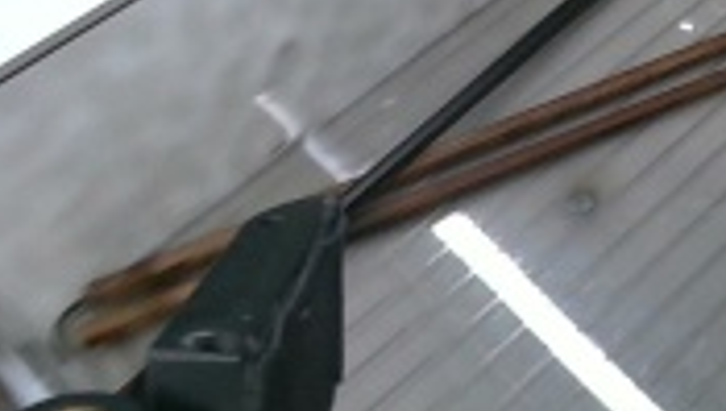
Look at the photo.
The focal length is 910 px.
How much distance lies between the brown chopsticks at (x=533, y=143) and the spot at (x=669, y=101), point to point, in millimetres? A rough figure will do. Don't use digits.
Forty-one millimetres
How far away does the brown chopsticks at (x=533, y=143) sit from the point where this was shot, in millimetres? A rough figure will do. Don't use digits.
Two hundred fifty millimetres
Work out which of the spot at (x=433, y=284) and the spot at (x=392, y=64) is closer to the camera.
The spot at (x=433, y=284)
